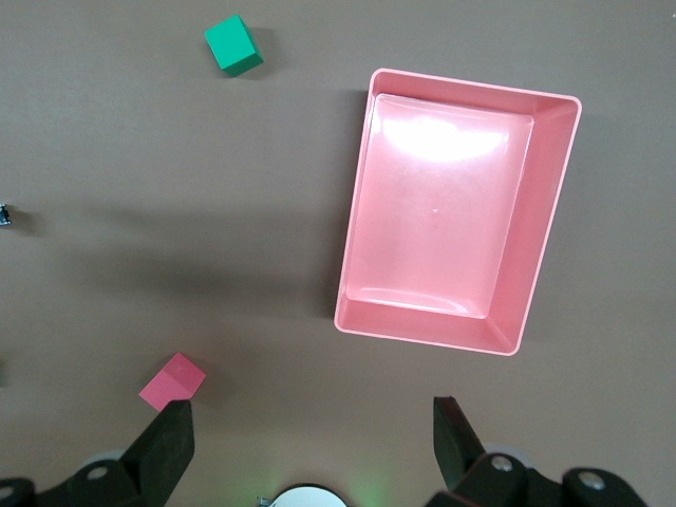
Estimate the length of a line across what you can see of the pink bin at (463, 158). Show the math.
True span ≈ 25.4 cm
Edges: (354, 198), (549, 228)
Span in the image = √((549 - 354)² + (228 - 198)²) = 197 px
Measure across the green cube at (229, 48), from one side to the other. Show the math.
True span ≈ 5.2 cm
Edges: (215, 56), (251, 37)
Span in the image = √((251 - 215)² + (56 - 37)²) = 41 px
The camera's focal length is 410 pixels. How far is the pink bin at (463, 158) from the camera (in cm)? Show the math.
Depth = focal length · true span / span in the image = 410 · 25.4 / 197 = 52.9 cm
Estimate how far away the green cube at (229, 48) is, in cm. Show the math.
Depth = focal length · true span / span in the image = 410 · 5.2 / 41 = 52.0 cm
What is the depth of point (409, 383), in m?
0.654
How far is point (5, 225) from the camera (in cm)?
62.3
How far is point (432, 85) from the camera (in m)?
0.483
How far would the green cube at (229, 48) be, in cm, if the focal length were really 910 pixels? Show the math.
Depth = focal length · true span / span in the image = 910 · 5.2 / 41 = 115.4 cm
